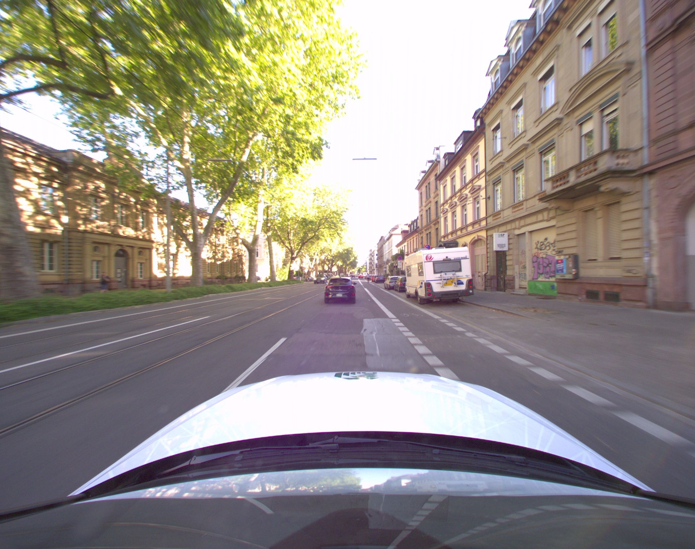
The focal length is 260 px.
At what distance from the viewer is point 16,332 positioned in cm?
752

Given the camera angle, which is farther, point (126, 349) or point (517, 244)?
point (517, 244)

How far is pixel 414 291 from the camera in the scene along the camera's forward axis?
1497cm

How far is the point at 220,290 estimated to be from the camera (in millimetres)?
21916

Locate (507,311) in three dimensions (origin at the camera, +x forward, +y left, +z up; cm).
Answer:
(977, -583, -143)

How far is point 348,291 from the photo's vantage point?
532 inches

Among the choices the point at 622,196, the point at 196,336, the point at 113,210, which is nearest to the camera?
the point at 196,336

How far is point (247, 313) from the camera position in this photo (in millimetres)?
10496

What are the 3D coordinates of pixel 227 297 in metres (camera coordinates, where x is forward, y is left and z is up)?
(19.17, 9.19, -1.75)

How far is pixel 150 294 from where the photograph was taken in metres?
15.1

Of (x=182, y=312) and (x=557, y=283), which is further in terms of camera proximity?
(x=557, y=283)

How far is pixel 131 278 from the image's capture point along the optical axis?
2562cm

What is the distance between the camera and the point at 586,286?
10891 millimetres

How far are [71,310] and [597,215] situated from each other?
70.8 ft

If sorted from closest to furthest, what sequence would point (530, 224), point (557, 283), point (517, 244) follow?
point (557, 283) → point (530, 224) → point (517, 244)

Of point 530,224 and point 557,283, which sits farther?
point 530,224

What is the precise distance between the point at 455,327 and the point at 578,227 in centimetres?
826

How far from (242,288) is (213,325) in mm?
18842

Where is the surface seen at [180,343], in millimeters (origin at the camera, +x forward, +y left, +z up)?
(5902, 3898, -1586)

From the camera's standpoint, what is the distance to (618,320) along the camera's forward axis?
23.6 feet

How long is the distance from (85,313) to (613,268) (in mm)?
21236

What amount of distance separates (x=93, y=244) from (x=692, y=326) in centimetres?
3432

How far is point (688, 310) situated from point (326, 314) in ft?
36.9
